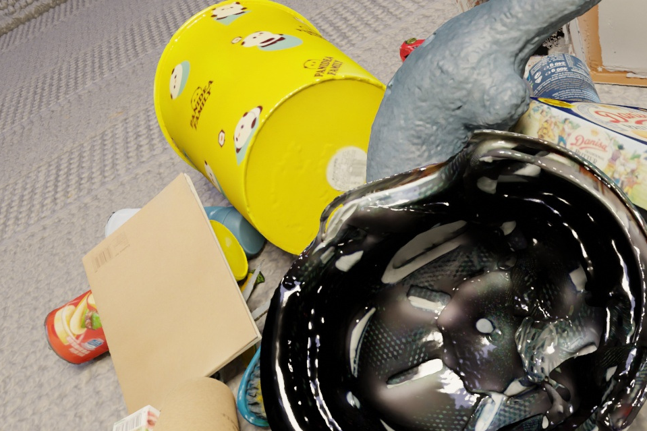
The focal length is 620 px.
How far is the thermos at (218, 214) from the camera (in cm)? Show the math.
Edge pixels: (109, 217), (266, 241)
True size across the view: about 19.4 cm
Size in pixels = sqrt((266 - 109)^2 + (241 - 217)^2) = 159 px
Depth = focal length * true size / size in pixels = 620 * 19.4 / 159 = 75.6 cm
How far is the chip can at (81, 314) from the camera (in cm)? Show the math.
Edge pixels: (51, 349), (239, 242)
True size across the view: about 23.2 cm
Size in pixels = sqrt((239 - 51)^2 + (349 - 242)^2) = 216 px
Depth = focal length * true size / size in pixels = 620 * 23.2 / 216 = 66.6 cm
